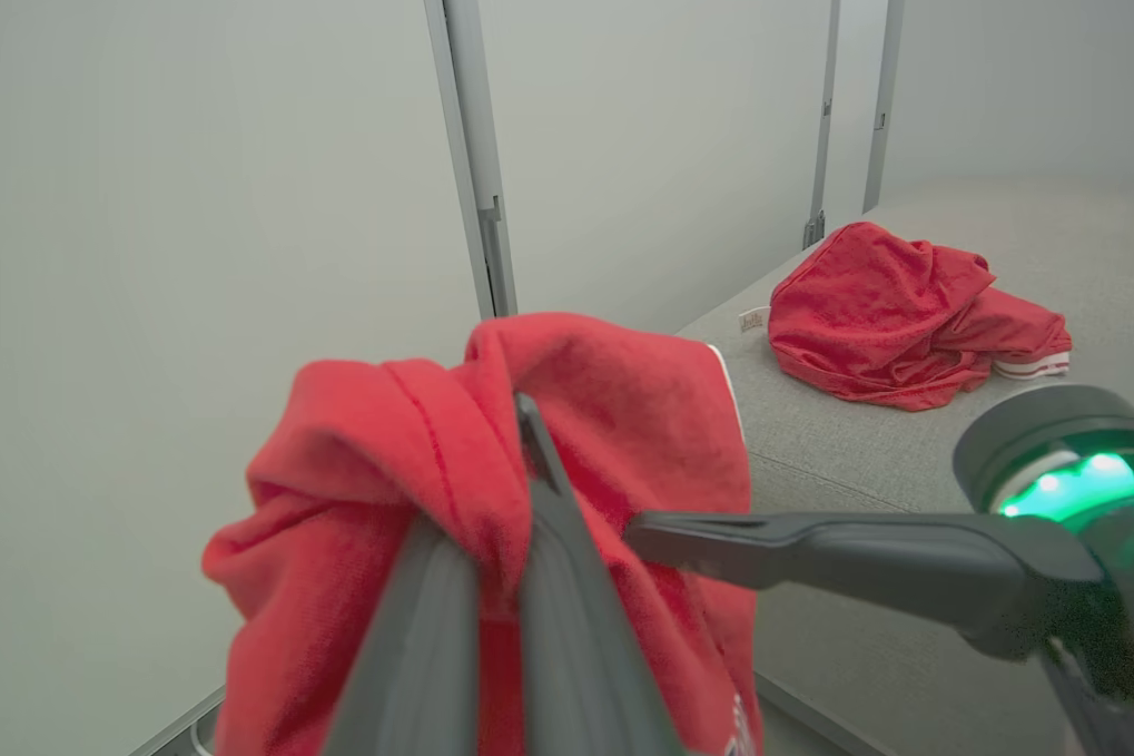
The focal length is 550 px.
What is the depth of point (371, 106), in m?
0.589
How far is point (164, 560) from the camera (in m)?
0.555
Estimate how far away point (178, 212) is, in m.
0.489
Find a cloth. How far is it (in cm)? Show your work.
Location: (894, 325)
Endpoints: (897, 406), (944, 247)
Apparent span = sqrt((944 - 897)**2 + (406 - 247)**2) = 166 px
True span ~ 13.4 cm
Depth = focal length * true span / apparent span = 550 * 13.4 / 166 = 44.4 cm
